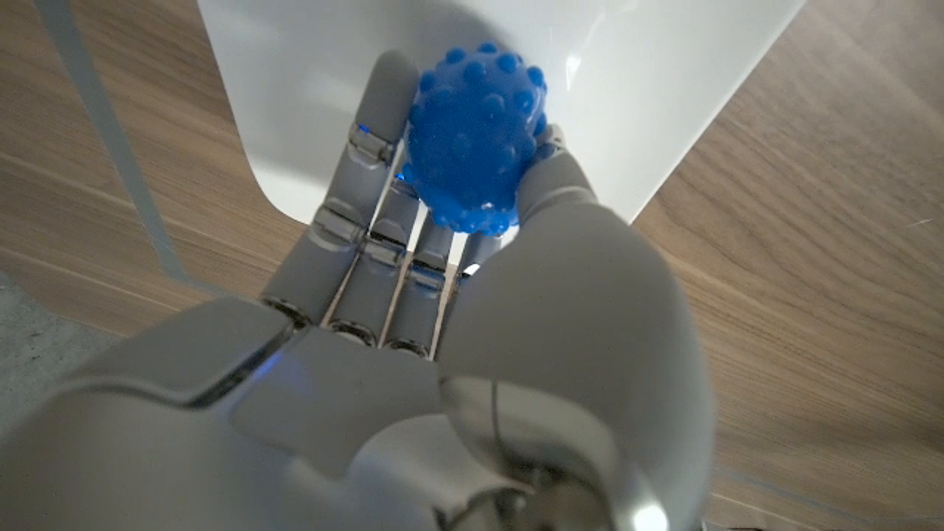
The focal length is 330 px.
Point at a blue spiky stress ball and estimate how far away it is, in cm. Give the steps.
Pixel: (477, 112)
Endpoints: (408, 117), (533, 154)
Size in pixels = √((533 − 408)² + (154 − 117)²) = 130 px
Physical size ≈ 4.2 cm
Distance = focal length × physical size / size in pixels = 330 × 4.2 / 130 = 10.7 cm
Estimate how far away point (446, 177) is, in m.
0.108
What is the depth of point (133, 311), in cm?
40.8
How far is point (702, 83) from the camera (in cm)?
12.7
